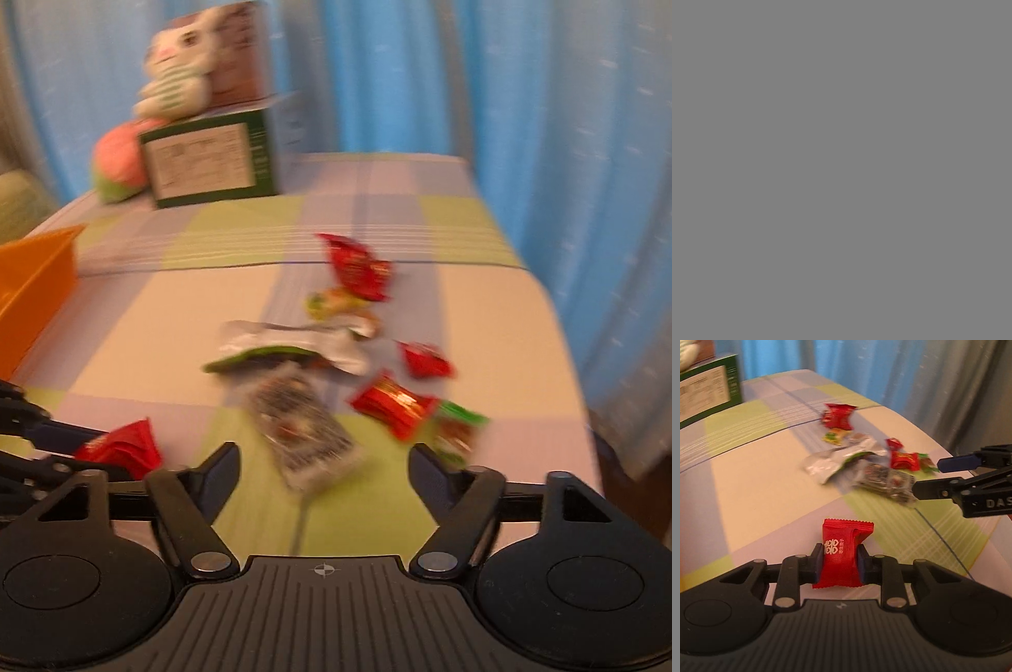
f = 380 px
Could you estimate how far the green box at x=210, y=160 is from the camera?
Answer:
48.0cm
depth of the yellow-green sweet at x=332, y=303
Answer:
31.0cm
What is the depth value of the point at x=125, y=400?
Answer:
25.8cm
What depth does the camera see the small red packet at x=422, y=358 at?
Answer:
25.0cm
